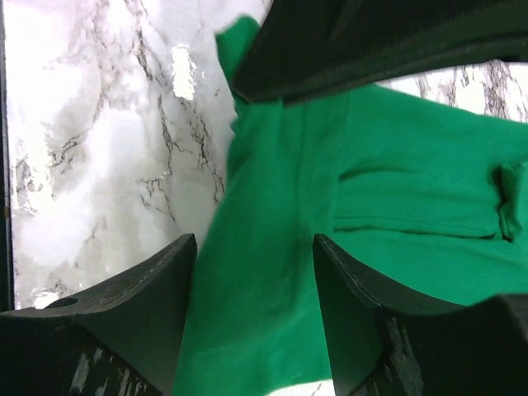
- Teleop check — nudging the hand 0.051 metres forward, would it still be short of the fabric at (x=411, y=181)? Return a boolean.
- true
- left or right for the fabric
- right
